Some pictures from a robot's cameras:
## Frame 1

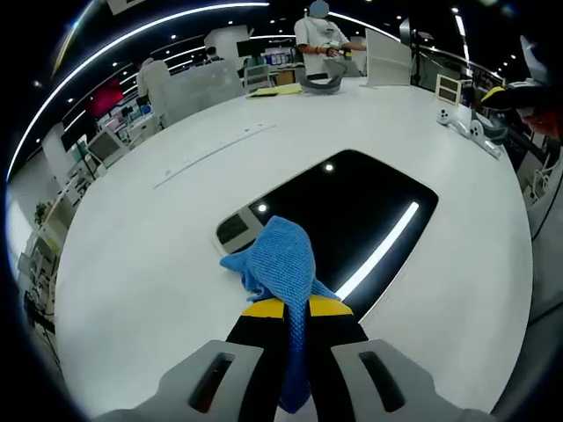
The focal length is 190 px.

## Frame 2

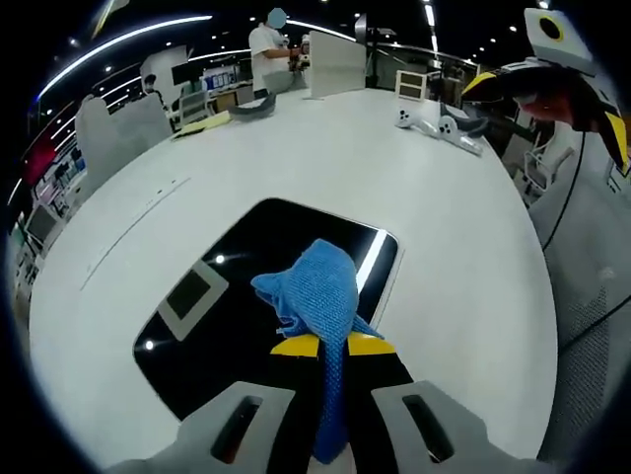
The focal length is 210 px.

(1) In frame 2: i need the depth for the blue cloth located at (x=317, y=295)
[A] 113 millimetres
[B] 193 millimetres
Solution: A
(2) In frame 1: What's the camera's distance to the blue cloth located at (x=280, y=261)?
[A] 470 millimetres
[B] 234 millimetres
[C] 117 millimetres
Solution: C
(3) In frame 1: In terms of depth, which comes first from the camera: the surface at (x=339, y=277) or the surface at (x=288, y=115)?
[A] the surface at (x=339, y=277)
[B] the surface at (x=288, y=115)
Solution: A
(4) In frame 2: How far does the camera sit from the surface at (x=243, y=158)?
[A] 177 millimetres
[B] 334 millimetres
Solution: B
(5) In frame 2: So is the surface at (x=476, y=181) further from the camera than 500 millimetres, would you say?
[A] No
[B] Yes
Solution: A
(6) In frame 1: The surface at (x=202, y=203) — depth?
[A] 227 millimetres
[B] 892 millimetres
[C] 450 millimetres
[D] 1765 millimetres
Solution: A
